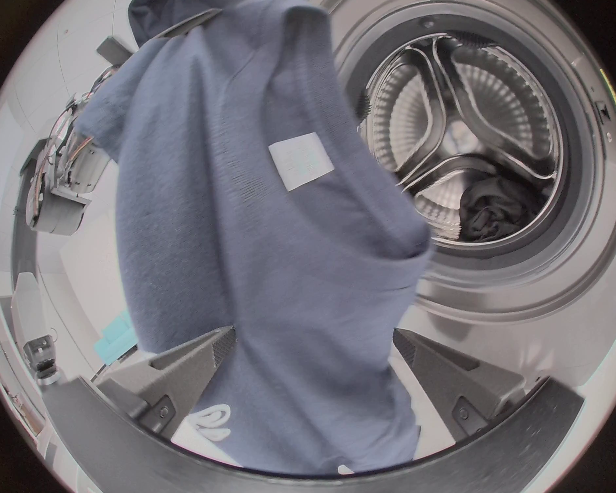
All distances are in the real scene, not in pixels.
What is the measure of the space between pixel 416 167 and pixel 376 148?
0.413ft

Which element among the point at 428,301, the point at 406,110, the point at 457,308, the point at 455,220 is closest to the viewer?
the point at 457,308

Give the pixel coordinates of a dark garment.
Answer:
[496,210]

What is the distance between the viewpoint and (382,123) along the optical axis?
1.268 feet

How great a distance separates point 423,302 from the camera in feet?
0.82

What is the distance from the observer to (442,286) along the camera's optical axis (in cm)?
21.0

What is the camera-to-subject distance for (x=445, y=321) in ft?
0.75

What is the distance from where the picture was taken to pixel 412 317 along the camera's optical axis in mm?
287

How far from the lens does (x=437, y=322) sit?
9.54 inches

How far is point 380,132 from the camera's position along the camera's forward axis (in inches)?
15.81

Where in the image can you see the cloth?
(289,268)

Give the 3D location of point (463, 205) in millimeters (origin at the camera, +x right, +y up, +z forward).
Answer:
(290, 77, 245)

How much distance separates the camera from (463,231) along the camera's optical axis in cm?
23.7

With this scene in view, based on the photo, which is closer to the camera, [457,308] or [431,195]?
[457,308]

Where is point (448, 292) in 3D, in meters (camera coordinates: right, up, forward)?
(0.211, -0.070, 0.207)

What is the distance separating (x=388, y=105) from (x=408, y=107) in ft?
0.19

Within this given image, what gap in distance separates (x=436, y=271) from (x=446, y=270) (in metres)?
0.01

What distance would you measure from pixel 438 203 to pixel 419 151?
0.501 feet

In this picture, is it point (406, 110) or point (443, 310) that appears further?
point (406, 110)
